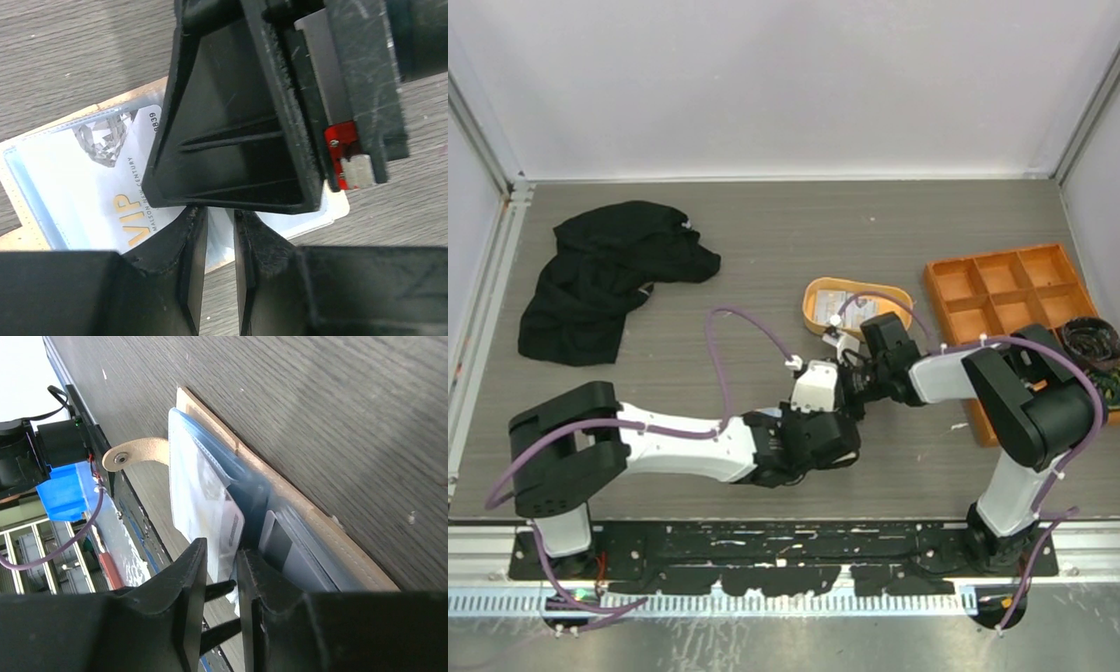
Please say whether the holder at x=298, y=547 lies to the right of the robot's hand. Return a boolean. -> true
